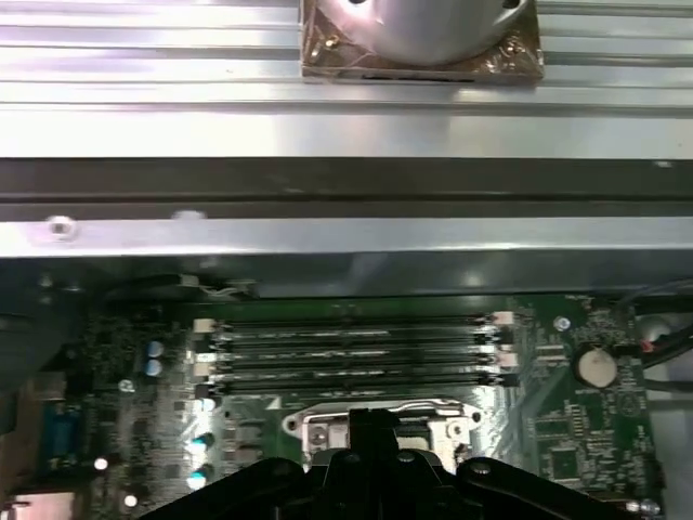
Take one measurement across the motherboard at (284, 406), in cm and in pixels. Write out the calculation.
Physical size ≈ 30.5 cm
Opposite edges: (46, 407), (646, 406)
Size in the image = √((646 - 46)² + (407 - 406)²) = 600 px
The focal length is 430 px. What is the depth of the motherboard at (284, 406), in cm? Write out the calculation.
Distance = focal length · physical size / size in the image = 430 · 30.5 / 600 = 21.9 cm
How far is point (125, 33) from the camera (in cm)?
27.7
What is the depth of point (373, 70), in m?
0.27
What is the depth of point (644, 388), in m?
0.23
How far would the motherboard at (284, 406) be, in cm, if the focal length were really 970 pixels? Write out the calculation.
Distance = focal length · physical size / size in the image = 970 · 30.5 / 600 = 49.3 cm
